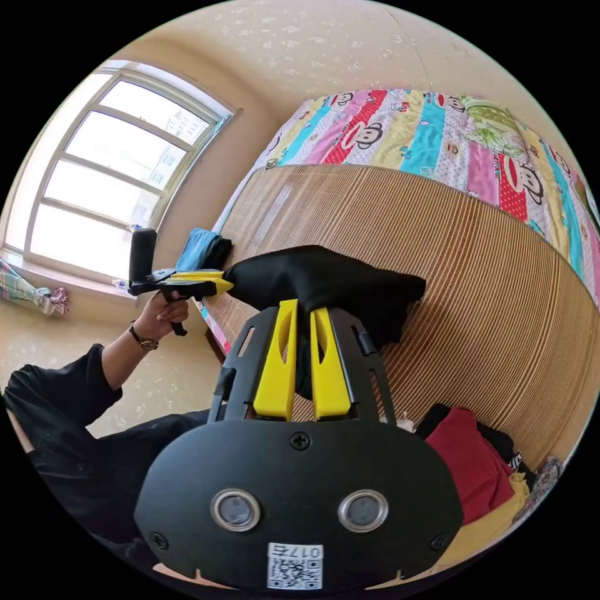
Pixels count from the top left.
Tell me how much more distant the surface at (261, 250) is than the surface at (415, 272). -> approximately 33.8 cm
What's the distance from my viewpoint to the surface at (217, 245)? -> approximately 79.7 cm
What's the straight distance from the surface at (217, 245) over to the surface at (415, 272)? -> approximately 85.1 cm
